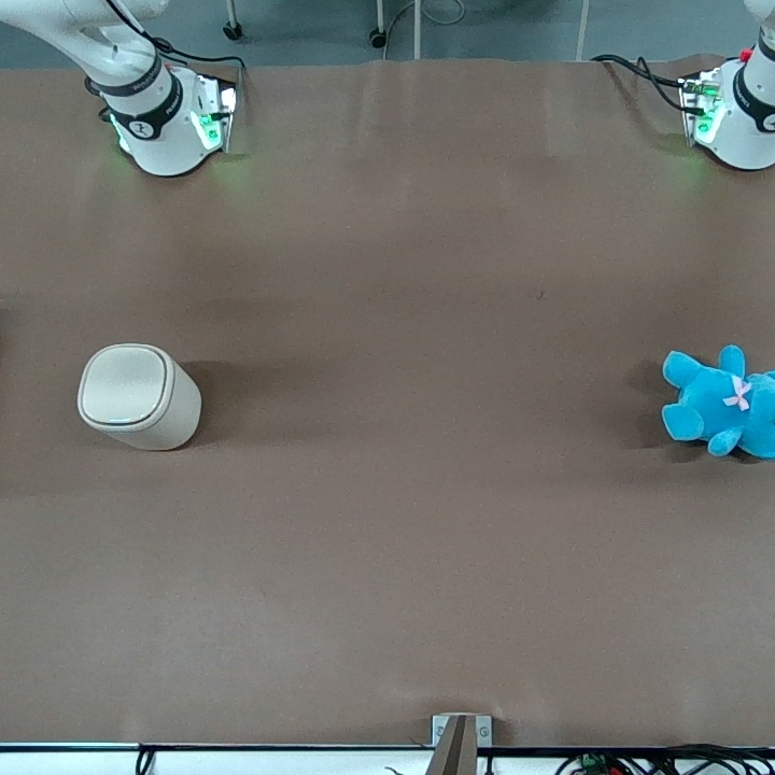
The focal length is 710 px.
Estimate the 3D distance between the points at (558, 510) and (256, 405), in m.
0.504
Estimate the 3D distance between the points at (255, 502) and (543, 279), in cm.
59.2
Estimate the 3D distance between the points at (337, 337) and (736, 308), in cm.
66.7
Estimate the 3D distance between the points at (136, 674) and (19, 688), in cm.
16.0
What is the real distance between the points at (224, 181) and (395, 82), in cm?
37.3
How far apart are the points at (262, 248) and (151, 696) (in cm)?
72.5
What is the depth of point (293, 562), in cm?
104.9
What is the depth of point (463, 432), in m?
1.114
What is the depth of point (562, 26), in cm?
246.8
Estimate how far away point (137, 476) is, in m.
1.102
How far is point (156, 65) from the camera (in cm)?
111.9
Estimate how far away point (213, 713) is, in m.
0.977
